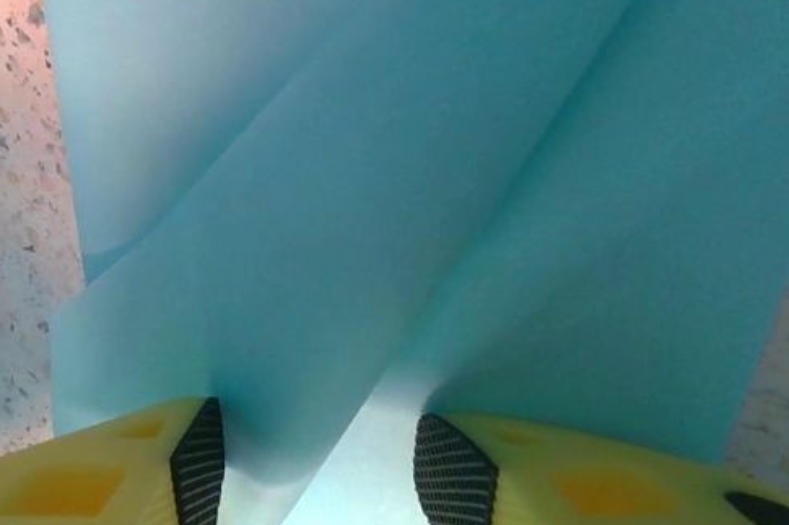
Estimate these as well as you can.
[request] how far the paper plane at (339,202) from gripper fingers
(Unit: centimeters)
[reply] 3.6 cm
